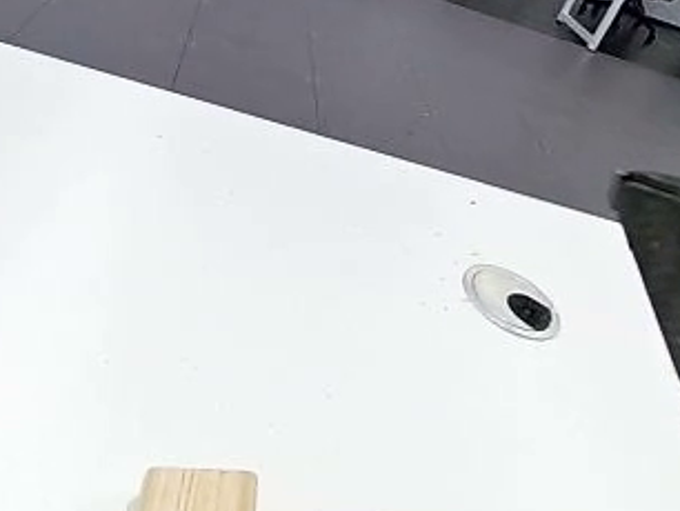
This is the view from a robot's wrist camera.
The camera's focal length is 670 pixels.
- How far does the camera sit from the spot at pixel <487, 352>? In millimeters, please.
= 371
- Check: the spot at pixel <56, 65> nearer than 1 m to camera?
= yes
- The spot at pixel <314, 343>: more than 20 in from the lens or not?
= no
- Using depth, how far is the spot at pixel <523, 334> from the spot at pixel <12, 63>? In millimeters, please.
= 373
